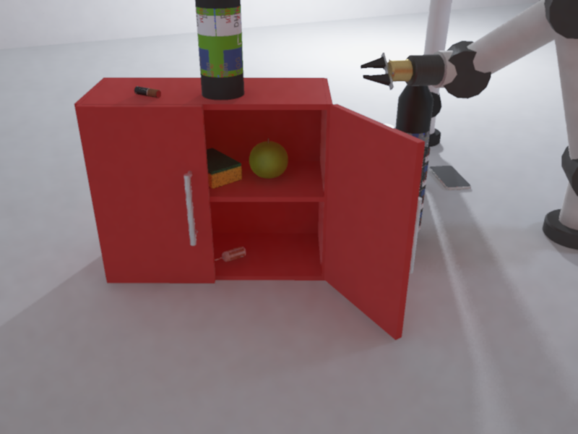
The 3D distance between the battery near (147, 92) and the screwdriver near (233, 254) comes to 36.8 centimeters.
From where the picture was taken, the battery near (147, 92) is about 99.7 centimeters away.
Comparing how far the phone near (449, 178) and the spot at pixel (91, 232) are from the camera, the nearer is the spot at pixel (91, 232).
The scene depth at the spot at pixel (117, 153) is 99.6 centimeters.
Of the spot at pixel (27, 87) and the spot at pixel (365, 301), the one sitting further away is the spot at pixel (27, 87).
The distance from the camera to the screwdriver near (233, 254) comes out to 117.4 centimeters.
